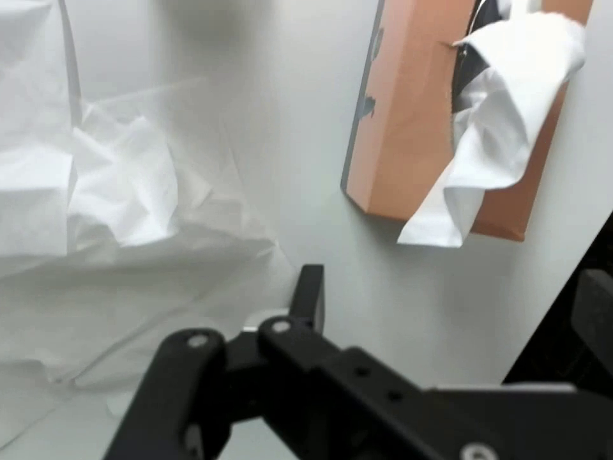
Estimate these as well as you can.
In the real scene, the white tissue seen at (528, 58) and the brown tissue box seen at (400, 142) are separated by 11.6 centimeters, point to point.
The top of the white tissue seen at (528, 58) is 25.2 centimeters above the table.
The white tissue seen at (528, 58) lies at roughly 18.9 centimeters from the camera.
